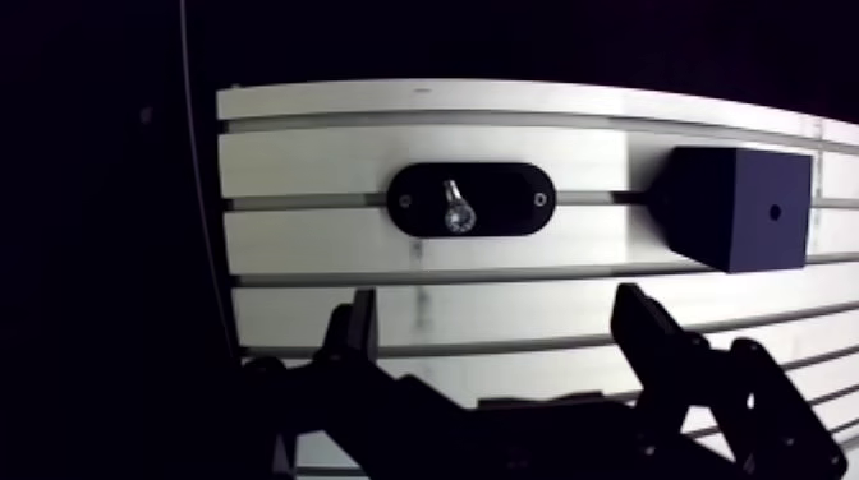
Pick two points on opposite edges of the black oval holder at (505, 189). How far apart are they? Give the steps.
Physical size: about 10.4 cm
Edges: (386, 199), (555, 199)
Size in the image = 555 - 386 = 169 px
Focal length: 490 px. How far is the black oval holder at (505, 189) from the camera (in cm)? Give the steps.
Distance = focal length * physical size / size in the image = 490 * 10.4 / 169 = 30.2 cm
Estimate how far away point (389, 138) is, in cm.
29.5
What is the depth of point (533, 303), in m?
0.32
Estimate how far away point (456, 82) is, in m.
0.29
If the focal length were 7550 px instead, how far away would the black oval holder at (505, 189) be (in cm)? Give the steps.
Distance = focal length * physical size / size in the image = 7550 * 10.4 / 169 = 464.6 cm
